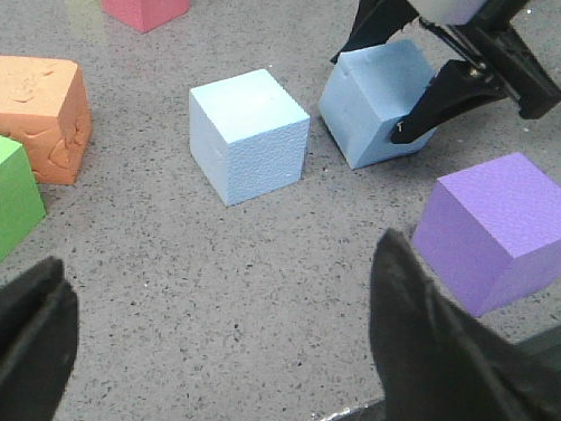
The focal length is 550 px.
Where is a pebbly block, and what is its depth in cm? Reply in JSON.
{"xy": [248, 127], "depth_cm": 33.8}
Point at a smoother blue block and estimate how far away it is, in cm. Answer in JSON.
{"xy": [377, 83], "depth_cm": 36.4}
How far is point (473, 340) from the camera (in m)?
0.082
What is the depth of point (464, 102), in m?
0.324
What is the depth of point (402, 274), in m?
0.101
